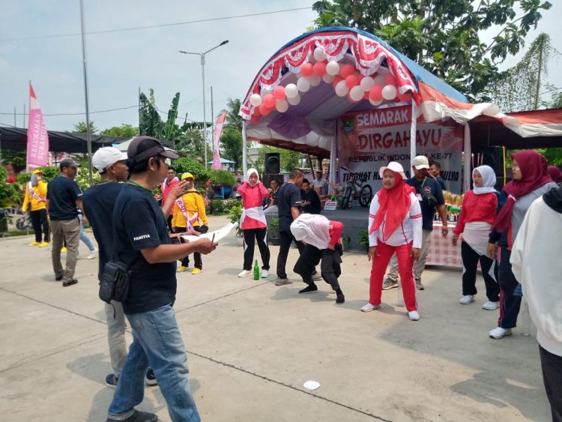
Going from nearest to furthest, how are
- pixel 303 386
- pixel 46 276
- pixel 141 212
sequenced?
pixel 141 212, pixel 303 386, pixel 46 276

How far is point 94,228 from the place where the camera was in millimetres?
2992

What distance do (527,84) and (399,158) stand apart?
14.7 m

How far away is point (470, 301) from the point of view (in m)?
4.93

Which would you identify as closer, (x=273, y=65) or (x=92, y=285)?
(x=92, y=285)

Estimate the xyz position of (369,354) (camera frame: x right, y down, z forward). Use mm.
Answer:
(767, 1236, 3576)

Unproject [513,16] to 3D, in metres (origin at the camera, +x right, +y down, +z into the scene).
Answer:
(11.37, -9.52, 20.23)

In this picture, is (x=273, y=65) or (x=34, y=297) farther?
(x=273, y=65)

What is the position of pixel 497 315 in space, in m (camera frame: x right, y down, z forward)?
(2.35, 1.13, 4.50)

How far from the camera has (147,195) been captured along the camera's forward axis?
2.10 m

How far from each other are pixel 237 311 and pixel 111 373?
173 cm

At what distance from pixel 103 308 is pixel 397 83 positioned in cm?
615

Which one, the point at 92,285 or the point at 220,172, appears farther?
the point at 220,172

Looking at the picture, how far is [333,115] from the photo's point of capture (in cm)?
1323

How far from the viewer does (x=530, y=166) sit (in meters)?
3.43

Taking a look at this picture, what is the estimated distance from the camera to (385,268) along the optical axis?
466cm

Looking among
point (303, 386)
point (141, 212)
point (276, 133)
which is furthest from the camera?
point (276, 133)

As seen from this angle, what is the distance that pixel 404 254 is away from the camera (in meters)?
4.46

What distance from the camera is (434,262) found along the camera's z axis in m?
6.67

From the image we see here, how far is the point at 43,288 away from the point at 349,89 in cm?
666

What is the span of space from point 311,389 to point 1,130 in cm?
1788

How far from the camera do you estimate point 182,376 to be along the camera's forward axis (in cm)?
213

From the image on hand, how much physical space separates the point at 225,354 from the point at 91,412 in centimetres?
115
